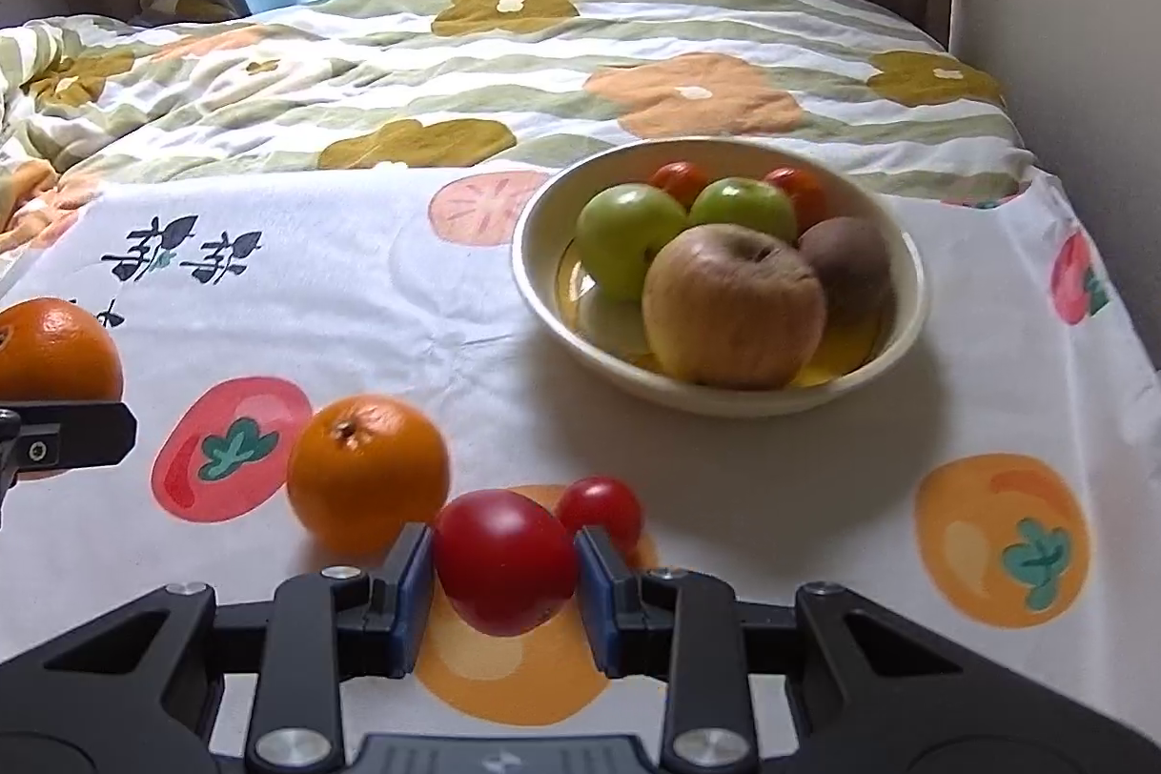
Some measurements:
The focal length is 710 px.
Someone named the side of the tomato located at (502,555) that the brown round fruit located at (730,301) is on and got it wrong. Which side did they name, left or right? left
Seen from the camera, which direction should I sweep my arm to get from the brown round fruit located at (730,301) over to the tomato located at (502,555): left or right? left
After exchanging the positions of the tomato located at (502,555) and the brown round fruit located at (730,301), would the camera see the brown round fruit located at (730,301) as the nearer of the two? yes
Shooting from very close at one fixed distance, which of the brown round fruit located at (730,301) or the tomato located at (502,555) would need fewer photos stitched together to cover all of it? the tomato
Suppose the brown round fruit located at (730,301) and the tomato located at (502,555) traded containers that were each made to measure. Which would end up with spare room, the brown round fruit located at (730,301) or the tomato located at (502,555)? the tomato
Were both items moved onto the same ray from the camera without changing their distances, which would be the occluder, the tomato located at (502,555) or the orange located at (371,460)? the tomato
